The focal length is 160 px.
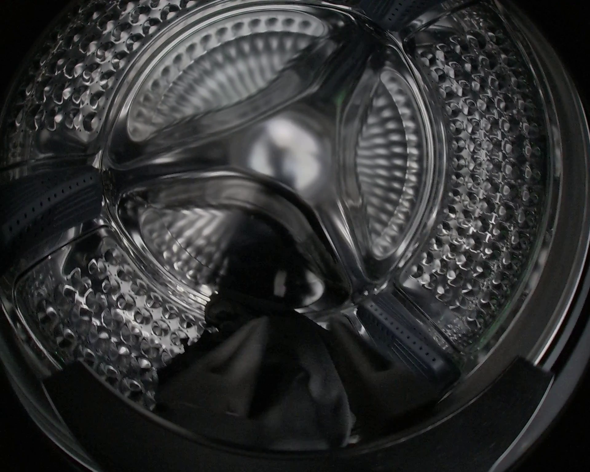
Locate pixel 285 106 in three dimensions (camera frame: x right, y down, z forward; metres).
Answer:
(-0.009, -0.117, 0.120)

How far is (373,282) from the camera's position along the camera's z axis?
0.773 ft

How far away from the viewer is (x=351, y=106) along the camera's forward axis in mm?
128

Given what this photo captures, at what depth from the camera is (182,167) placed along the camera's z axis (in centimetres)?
13.6

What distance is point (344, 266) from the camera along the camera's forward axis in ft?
0.69

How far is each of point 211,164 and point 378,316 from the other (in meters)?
0.27

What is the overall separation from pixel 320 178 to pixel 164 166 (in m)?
0.17

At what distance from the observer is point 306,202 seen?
0.534ft

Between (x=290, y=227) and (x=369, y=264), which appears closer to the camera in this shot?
(x=290, y=227)

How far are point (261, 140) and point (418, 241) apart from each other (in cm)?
26.9

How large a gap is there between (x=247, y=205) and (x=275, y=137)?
72 millimetres

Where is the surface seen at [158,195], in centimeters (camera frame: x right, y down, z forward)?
(-15.8, -4.6, 14.7)

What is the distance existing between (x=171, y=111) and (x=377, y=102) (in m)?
0.23

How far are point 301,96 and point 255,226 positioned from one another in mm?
141

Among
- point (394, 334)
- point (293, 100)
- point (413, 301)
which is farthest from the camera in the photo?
point (413, 301)

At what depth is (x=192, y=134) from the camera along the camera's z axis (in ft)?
0.40

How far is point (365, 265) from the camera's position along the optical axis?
0.22 metres

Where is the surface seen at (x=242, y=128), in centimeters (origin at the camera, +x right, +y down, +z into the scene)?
(-4.7, -9.7, 12.4)

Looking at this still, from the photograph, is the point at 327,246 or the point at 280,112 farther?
the point at 327,246

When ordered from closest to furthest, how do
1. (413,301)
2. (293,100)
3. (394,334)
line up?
(293,100) < (394,334) < (413,301)

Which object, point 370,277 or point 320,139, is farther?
point 370,277

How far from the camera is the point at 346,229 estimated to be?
0.610ft

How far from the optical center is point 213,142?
0.13 metres
